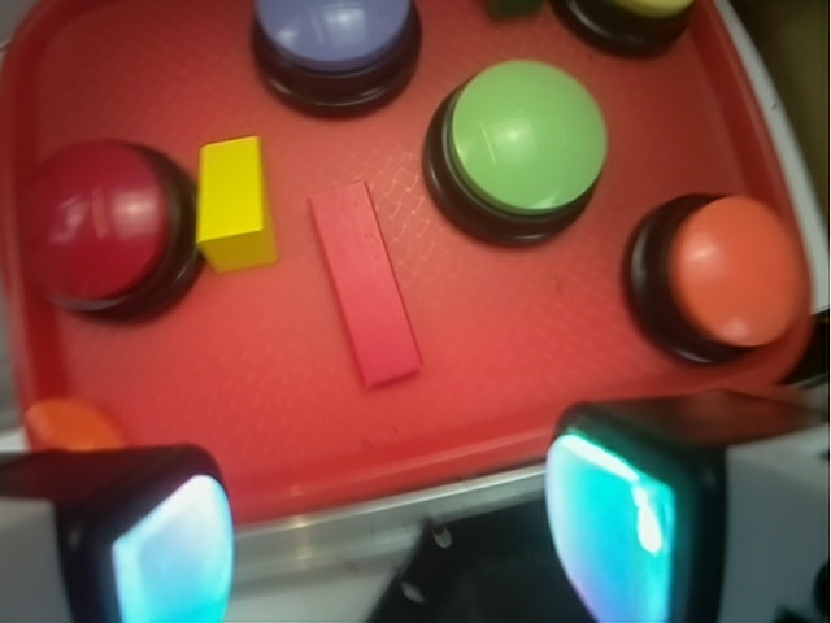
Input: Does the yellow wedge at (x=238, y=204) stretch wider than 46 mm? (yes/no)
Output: No
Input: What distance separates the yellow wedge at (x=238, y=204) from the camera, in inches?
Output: Around 7.7 in.
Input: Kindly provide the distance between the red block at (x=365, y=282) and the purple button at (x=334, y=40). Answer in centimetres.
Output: It's about 11.4 cm.
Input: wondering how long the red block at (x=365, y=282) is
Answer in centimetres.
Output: Approximately 9.4 cm.
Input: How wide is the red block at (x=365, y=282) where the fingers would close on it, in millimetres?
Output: Roughly 28 mm.
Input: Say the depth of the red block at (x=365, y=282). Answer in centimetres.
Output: Its depth is about 20.1 cm.
